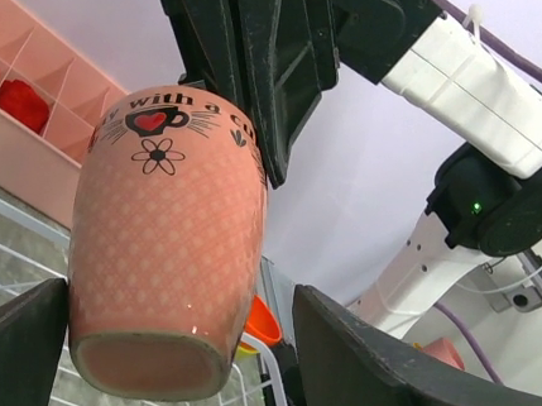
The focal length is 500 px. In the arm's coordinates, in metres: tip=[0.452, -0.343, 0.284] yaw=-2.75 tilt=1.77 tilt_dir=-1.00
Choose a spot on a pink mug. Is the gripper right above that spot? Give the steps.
Pink mug: at (171, 199)
Where the gripper would land: (179, 293)
Gap right in the picture ≈ -0.021 m
Gap up in the picture ≈ 0.007 m
Picture right, in the arm's axes = (cos(yaw), sin(yaw)) = (cos(-2.75), sin(-2.75)) = (-0.924, -0.382)
Picture up, in the arm's axes = (-sin(yaw), cos(yaw)) = (0.382, -0.924)
Move = gap right × picture right + gap up × picture up = -0.021 × (-0.924, -0.382) + 0.007 × (0.382, -0.924) = (0.022, 0.002) m
New position = tip + move = (0.452, -0.343) + (0.022, 0.002) = (0.474, -0.341) m
Length of the move = √(0.022² + 0.002²) = 0.022 m
Lined up (within 0.02 m)? 0.022 ≥ 0.02, so no
